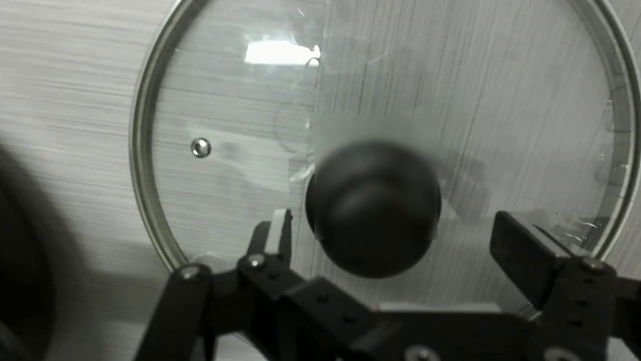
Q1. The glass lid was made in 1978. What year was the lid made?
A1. 1978

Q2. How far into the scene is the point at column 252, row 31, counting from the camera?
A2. 6.9 inches

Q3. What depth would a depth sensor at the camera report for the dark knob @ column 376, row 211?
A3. 6.1 inches

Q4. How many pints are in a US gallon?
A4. There are 8 US pints in a US gallon.

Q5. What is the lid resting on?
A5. A grey, streaked surface

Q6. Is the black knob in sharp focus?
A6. No, it's blurry

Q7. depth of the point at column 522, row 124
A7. 7.2 inches

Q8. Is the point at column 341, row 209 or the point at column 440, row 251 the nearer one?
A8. The point at column 341, row 209

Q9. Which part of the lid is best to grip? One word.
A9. Knob

